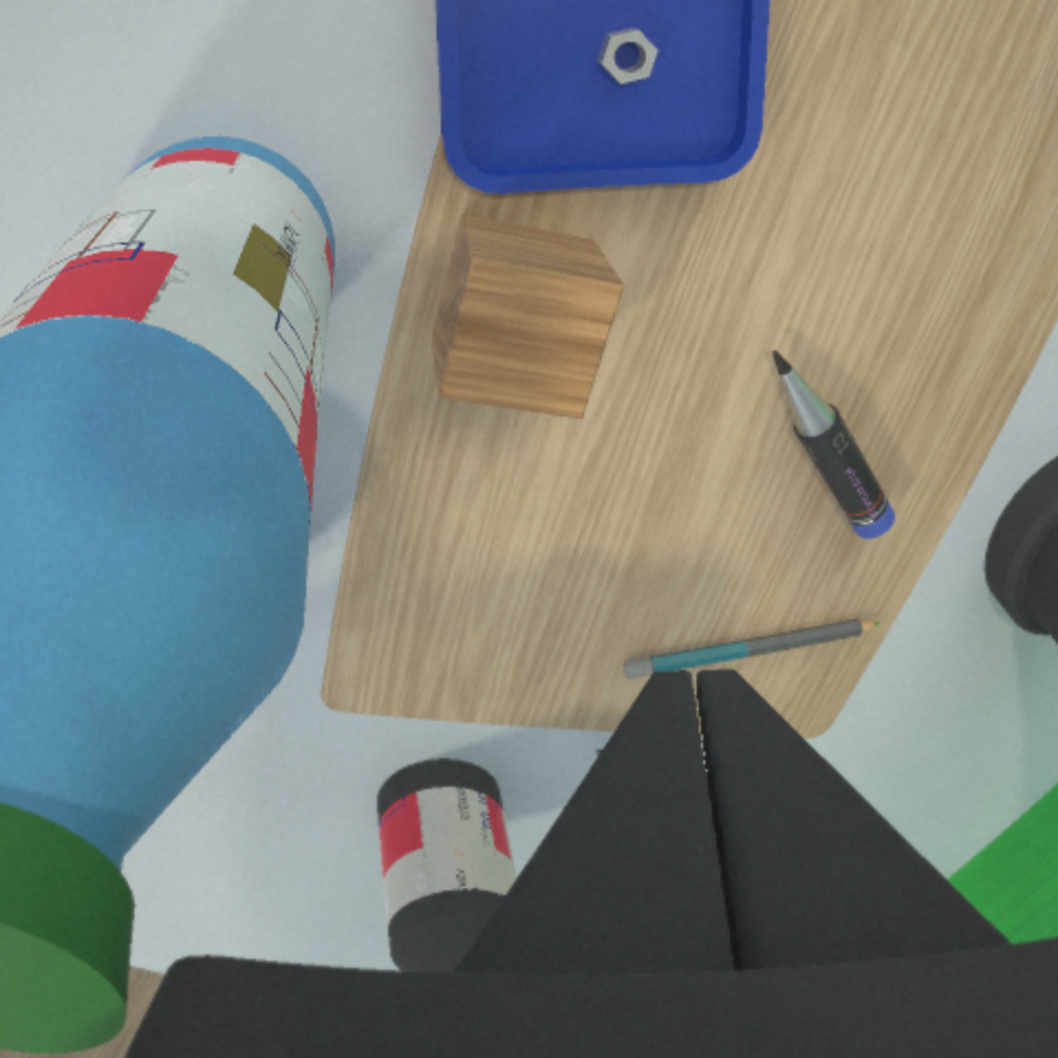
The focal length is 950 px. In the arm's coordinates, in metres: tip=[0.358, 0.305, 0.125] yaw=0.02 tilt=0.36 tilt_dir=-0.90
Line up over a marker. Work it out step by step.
Marker: pixel (836, 455)
Where the gripper would land: (576, 399)
Error right in the picture ≈ 0.087 m
Error up in the picture ≈ -0.045 m
Picture right, in the arm's axes = (cos(yaw), sin(yaw)) = (cos(0.02), sin(0.02)) = (1.000, 0.020)
Picture up, in the arm's axes = (-sin(yaw), cos(yaw)) = (-0.020, 1.000)
Move = error right × picture right + error up × picture up = 0.087 × (1.000, 0.020) + (-0.045) × (-0.020, 1.000) = (0.088, -0.043) m
Target = tip + move = (0.358, 0.305) + (0.088, -0.043) = (0.446, 0.262) m
Length of the move = √(0.088² + (-0.043)²) = 0.098 m
Already lined up (within 0.02 m)? 0.098 ≥ 0.02, so no
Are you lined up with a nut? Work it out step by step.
Nut: pixel (642, 62)
Where the gripper would land: (576, 399)
Error right in the picture ≈ 0.027 m
Error up in the picture ≈ 0.079 m
Picture right, in the arm's axes = (cos(yaw), sin(yaw)) = (cos(0.02), sin(0.02)) = (1.000, 0.020)
Picture up, in the arm's axes = (-sin(yaw), cos(yaw)) = (-0.020, 1.000)
Move = error right × picture right + error up × picture up = 0.027 × (1.000, 0.020) + 0.079 × (-0.020, 1.000) = (0.025, 0.080) m
Target = tip + move = (0.358, 0.305) + (0.025, 0.080) = (0.383, 0.385) m
Length of the move = √(0.025² + 0.080²) = 0.084 m
Lined up (within 0.02 m)? 0.084 ≥ 0.02, so no
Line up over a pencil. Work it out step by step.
Pencil: pixel (746, 649)
Where the gripper would land: (576, 399)
Error right in the picture ≈ 0.064 m
Error up in the picture ≈ -0.134 m
Picture right, in the arm's axes = (cos(yaw), sin(yaw)) = (cos(0.02), sin(0.02)) = (1.000, 0.020)
Picture up, in the arm's axes = (-sin(yaw), cos(yaw)) = (-0.020, 1.000)
Move = error right × picture right + error up × picture up = 0.064 × (1.000, 0.020) + (-0.134) × (-0.020, 1.000) = (0.067, -0.133) m
Target = tip + move = (0.358, 0.305) + (0.067, -0.133) = (0.425, 0.172) m
Length of the move = √(0.067² + (-0.133)²) = 0.149 m
Already lined up (within 0.02 m)? 0.149 ≥ 0.02, so no
